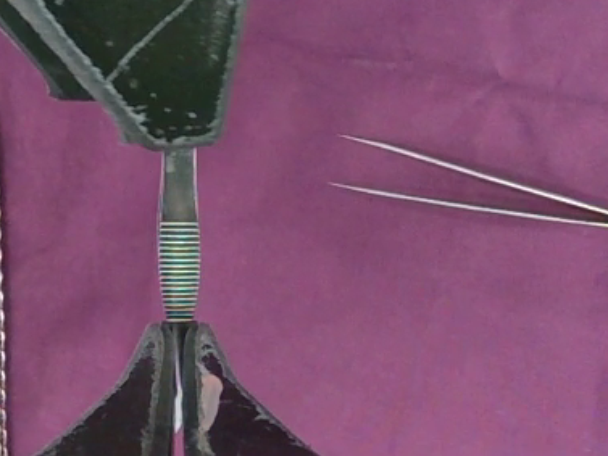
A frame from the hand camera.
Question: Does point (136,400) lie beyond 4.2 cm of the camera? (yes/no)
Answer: Yes.

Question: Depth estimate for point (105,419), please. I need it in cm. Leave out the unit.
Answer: 8.9

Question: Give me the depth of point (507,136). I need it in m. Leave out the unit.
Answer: 0.238

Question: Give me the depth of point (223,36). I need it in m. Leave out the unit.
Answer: 0.089

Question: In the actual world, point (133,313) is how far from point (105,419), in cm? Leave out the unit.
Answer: 20.6

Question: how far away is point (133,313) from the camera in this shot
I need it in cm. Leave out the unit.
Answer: 29.0

